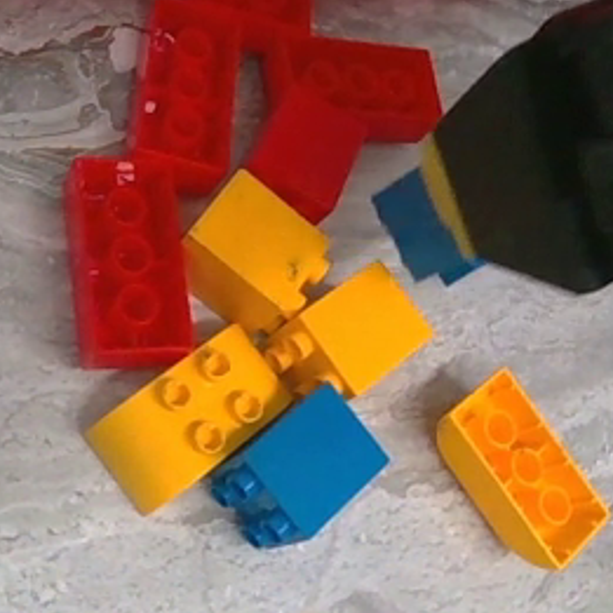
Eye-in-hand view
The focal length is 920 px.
Q: Between the yellow lego at (508,459) and the image centre, which has the larger pixel x-coordinate, the centre or the object?
A: the object
Q: If a crop box centered on the yellow lego at (508,459) were slid until it was centered on the blue lego brick at (299,475), would it slide right or left?
A: left
